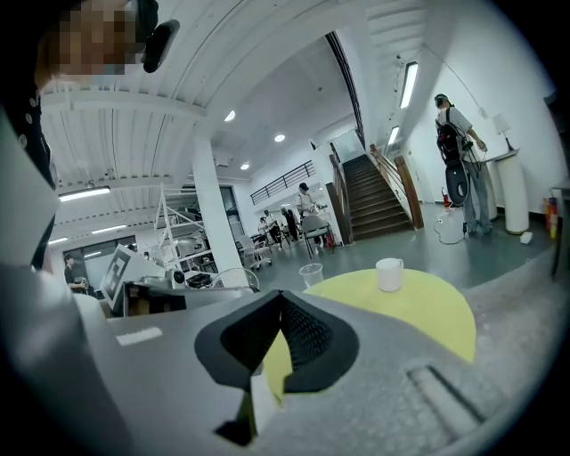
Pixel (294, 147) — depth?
6.95 meters

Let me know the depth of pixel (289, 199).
7.14 meters

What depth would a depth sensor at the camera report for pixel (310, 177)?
6.63 meters

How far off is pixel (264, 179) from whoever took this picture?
8.02 meters

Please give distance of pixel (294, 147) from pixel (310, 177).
2.09 meters

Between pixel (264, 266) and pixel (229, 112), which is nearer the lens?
pixel (229, 112)

